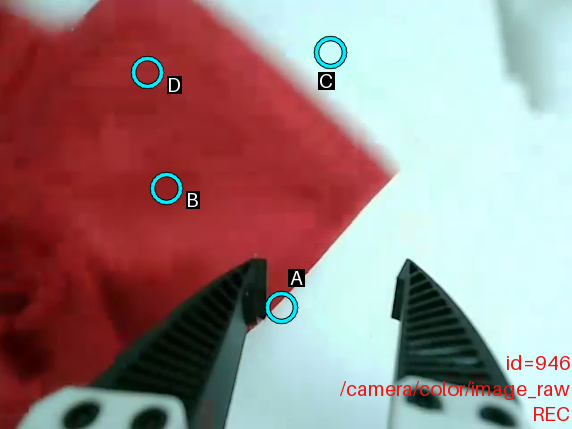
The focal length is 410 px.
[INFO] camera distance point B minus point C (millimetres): 31
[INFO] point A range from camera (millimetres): 167
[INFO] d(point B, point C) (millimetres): 81
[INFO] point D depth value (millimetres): 148
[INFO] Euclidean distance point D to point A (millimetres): 104
